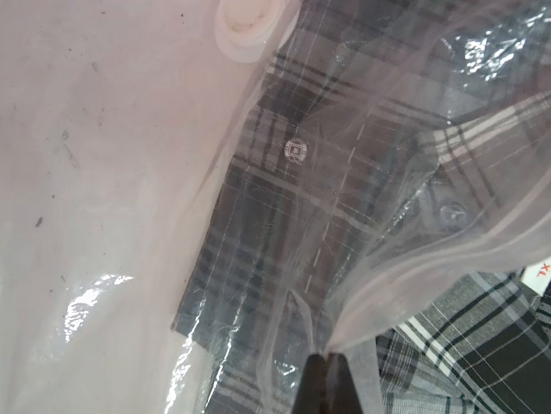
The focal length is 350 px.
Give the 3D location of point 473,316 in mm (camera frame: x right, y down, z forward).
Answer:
(91, 46, 154)

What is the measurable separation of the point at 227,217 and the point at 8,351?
0.527 feet

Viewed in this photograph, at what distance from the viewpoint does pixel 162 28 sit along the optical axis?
216mm

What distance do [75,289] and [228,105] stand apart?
5.52 inches

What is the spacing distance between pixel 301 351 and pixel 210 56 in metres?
0.165

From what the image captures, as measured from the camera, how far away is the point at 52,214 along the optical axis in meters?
0.236

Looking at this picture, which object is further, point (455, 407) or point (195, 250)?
point (195, 250)

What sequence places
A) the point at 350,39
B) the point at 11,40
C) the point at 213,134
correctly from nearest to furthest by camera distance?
the point at 350,39 < the point at 213,134 < the point at 11,40

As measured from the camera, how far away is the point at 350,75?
6.80 inches

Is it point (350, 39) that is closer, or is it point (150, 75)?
point (350, 39)

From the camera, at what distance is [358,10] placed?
17.2cm

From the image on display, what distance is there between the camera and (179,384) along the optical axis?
0.731ft

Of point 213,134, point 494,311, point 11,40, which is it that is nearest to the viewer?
point 494,311

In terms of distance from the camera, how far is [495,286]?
0.151 metres

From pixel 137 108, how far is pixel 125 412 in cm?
17.0

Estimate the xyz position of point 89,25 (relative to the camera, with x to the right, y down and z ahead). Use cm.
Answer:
(-11.4, -10.6, 22.7)

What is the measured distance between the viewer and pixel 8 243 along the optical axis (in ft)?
0.797

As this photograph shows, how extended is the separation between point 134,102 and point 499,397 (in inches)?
9.58

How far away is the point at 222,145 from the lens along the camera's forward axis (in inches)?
8.28

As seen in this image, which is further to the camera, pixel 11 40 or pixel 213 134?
pixel 11 40

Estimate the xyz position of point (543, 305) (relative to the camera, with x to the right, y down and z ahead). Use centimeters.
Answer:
(12.8, 4.4, 15.5)

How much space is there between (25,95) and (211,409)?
0.212 meters

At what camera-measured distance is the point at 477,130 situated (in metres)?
0.145
